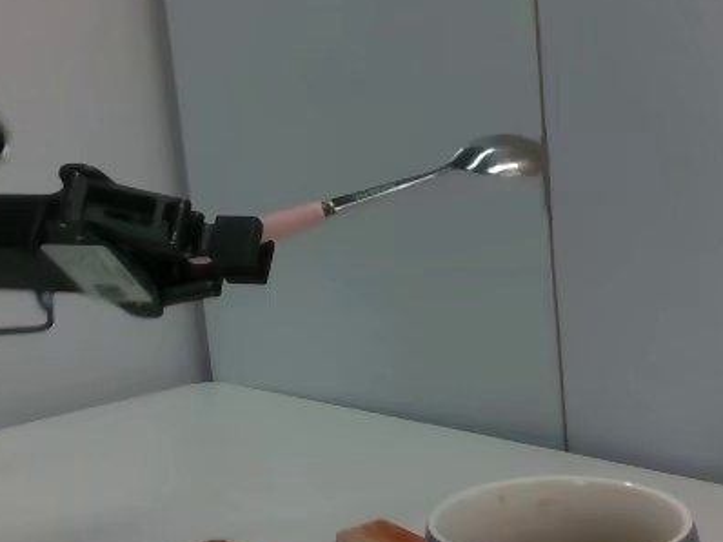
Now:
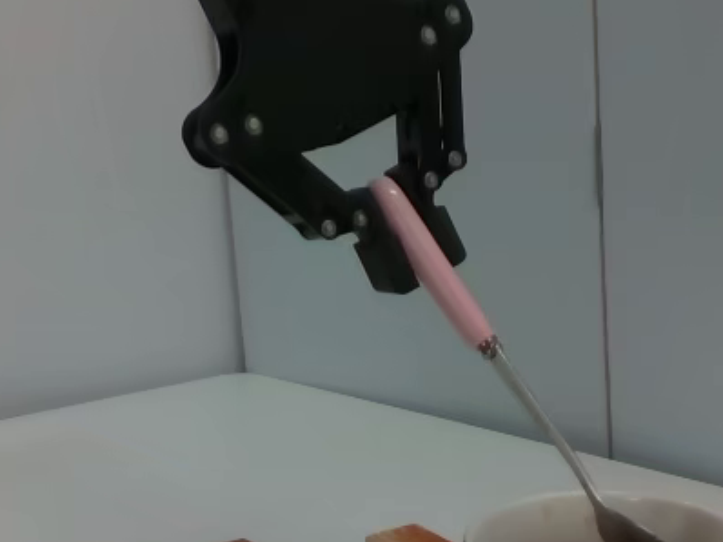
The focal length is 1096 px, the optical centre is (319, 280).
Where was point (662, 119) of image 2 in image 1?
[602, 126]
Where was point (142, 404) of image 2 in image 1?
[112, 416]
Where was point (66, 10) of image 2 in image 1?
[24, 32]
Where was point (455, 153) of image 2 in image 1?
moved
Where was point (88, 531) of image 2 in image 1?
[66, 540]
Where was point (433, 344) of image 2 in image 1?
[393, 348]
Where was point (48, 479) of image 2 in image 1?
[23, 492]
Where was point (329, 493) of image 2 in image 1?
[299, 495]
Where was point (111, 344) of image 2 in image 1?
[79, 359]
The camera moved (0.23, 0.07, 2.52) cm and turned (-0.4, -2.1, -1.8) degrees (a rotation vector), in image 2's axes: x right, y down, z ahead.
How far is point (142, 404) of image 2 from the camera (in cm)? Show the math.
Match in image 1: (112, 416)
Lens distortion: small
Corrected for the turn = (112, 416) rotated by (0.4, 2.1, 1.8) degrees = (149, 402)
Shift in x = 149 - 142 = 7 px, too small to triangulate
Depth ≈ 89.1 cm
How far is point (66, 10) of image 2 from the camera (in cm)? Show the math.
Match in image 1: (24, 32)
Lens distortion: small
Corrected for the turn = (24, 32) rotated by (0.4, 2.1, 1.8) degrees = (74, 18)
Shift in x = 74 - 66 = 8 px, too small to triangulate
Depth ≈ 90.3 cm
